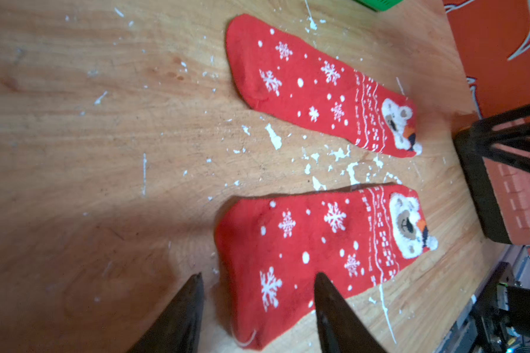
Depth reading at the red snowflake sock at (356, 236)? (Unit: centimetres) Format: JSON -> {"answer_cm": 17.0}
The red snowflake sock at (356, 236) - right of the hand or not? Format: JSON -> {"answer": true}
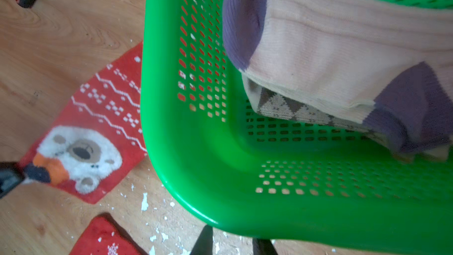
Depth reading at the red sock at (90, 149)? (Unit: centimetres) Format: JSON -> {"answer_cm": 15.7}
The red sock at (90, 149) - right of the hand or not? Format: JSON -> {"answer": false}
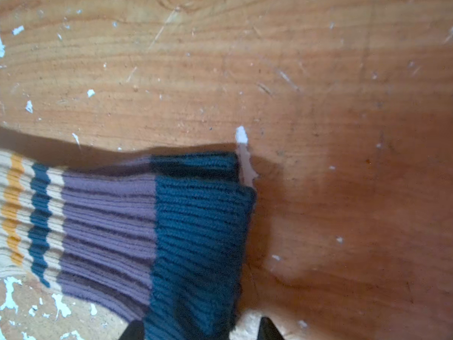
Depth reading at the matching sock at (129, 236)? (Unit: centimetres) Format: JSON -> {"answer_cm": 12.6}
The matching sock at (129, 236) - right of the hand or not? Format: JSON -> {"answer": false}
